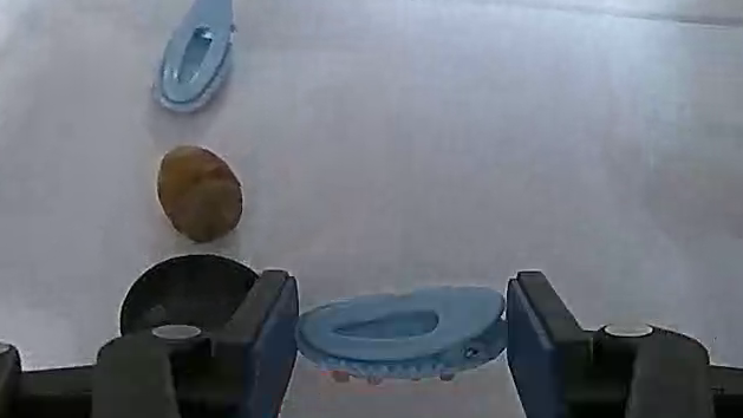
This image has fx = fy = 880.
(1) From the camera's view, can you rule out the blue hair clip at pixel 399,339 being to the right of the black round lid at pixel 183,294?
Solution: no
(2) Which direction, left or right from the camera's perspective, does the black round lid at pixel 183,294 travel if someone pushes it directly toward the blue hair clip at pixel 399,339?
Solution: right
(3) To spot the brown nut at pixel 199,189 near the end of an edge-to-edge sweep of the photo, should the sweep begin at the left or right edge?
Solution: right
